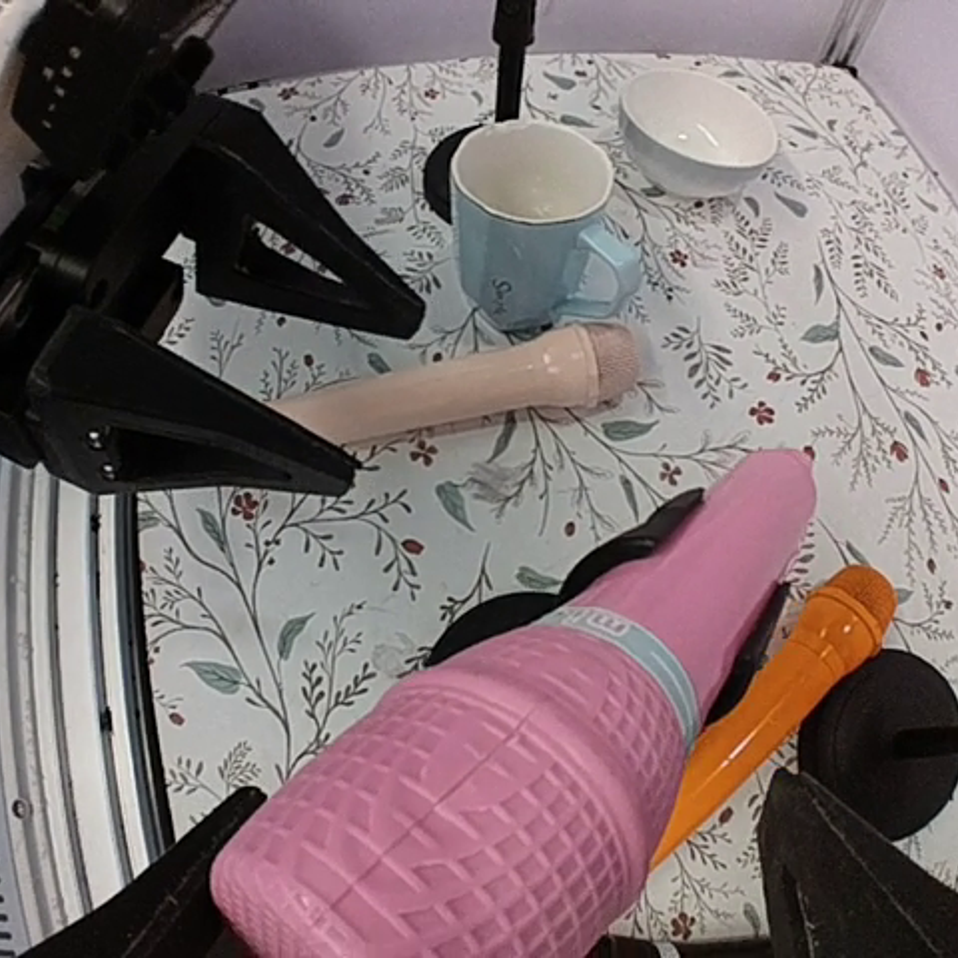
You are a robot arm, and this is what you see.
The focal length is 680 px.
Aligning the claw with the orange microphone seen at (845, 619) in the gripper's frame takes 169 mm to the right and 114 mm down.
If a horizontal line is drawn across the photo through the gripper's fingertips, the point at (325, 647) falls above it.
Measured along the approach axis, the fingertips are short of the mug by 329 mm.
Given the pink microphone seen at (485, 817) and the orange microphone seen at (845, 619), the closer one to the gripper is the pink microphone.
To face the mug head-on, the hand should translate 10 mm to the right and 85 mm up.
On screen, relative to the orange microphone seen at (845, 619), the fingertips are lower.
